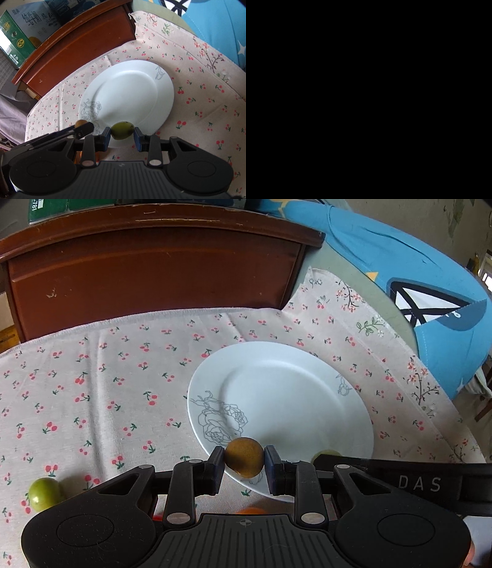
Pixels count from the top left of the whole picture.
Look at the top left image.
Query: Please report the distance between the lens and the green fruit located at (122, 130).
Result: Depth: 5.3 inches.
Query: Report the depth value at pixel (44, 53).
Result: That's 10.8 inches.
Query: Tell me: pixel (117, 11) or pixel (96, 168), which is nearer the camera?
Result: Pixel (96, 168) is nearer the lens.
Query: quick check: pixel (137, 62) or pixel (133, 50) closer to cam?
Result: Pixel (137, 62).
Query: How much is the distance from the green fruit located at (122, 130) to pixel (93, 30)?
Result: Somewhere around 11.8 inches.
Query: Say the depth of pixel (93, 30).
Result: 11.1 inches, roughly.
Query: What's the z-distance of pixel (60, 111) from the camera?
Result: Looks like 11.8 inches.
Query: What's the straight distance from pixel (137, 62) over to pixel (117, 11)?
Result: I'd say 7.1 inches.
